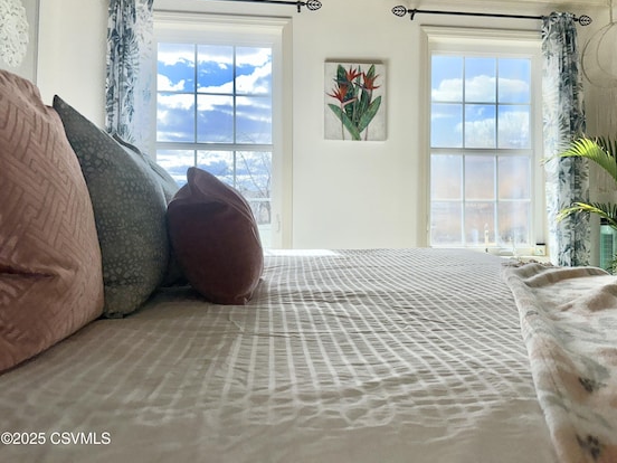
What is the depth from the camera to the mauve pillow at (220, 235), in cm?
111.9
